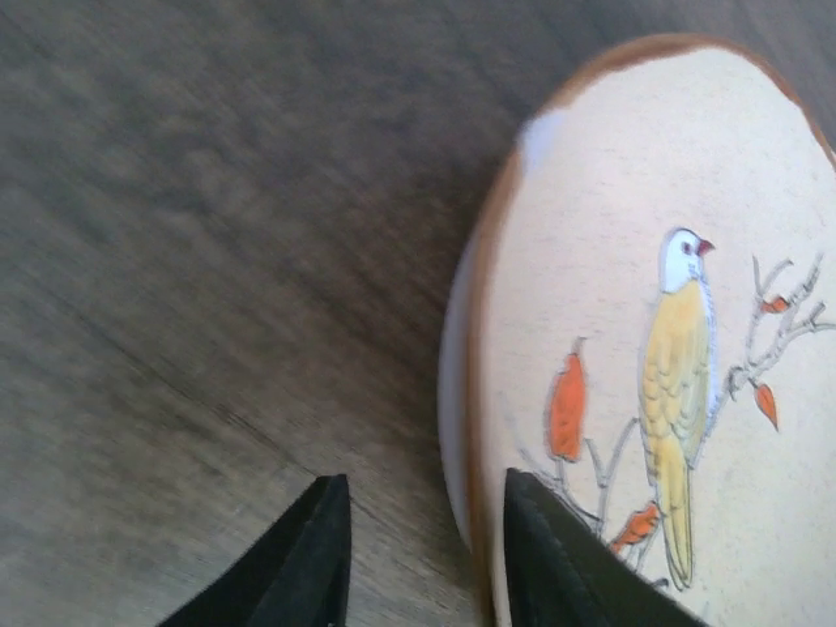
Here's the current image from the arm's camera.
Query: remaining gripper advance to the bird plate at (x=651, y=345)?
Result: 5.5cm
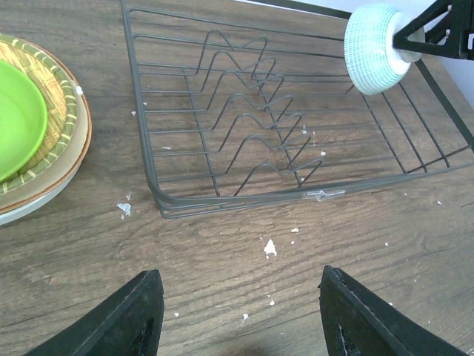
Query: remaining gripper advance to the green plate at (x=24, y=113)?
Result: 18.7cm
